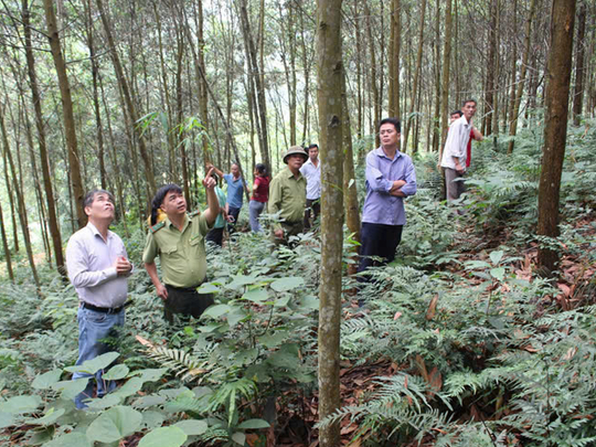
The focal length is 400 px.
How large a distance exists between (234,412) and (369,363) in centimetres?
118

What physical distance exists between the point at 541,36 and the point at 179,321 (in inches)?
330

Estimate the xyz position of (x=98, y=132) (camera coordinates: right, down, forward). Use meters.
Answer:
(-4.30, -1.95, 8.36)

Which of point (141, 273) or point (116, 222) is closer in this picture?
point (141, 273)

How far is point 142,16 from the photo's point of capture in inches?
385

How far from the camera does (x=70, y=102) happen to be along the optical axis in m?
4.66

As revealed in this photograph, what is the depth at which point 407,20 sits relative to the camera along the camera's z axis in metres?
11.7

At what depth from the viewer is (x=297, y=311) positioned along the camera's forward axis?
8.16 ft

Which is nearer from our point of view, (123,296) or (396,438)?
(396,438)

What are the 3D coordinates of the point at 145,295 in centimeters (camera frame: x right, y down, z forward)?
(-174, 81, 442)

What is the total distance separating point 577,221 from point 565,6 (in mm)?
2621

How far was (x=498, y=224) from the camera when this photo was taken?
17.2 ft

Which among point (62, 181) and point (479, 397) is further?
point (62, 181)

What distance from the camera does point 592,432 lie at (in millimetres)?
1780

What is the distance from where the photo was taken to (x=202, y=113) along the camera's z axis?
816 centimetres

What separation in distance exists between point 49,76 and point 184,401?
41.8 feet

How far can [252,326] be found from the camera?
2.43 m

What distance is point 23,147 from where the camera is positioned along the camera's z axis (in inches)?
615

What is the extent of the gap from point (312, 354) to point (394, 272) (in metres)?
1.10

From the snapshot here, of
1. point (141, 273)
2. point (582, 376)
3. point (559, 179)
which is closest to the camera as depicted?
point (582, 376)

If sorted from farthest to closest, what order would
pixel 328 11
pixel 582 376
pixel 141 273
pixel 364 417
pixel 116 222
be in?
pixel 116 222 → pixel 141 273 → pixel 364 417 → pixel 582 376 → pixel 328 11

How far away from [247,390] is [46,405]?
104 cm

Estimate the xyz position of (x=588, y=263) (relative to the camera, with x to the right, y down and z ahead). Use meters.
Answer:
(2.37, 0.32, 3.34)
